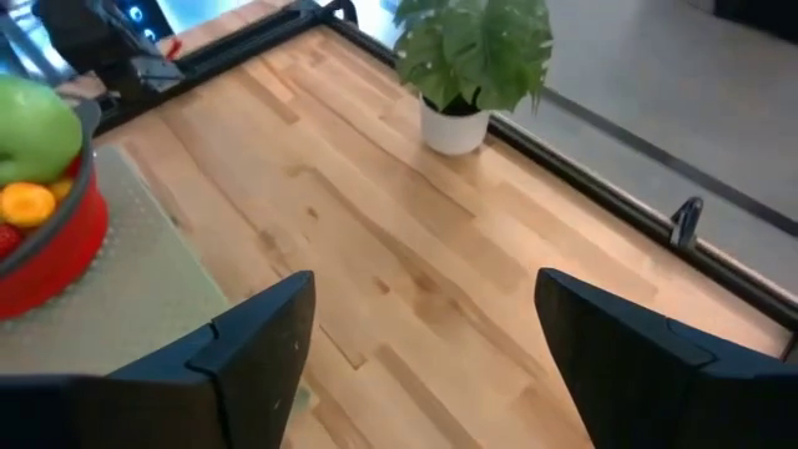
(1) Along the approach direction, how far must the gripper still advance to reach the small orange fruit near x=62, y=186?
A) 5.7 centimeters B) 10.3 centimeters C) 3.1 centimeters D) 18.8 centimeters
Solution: D) 18.8 centimeters
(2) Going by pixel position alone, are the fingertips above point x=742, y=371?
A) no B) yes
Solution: B) yes
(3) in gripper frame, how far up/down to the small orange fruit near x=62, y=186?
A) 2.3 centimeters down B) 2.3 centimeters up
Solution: A) 2.3 centimeters down
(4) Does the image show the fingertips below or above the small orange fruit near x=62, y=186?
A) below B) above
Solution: A) below
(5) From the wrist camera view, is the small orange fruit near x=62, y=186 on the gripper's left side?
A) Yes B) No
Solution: A) Yes
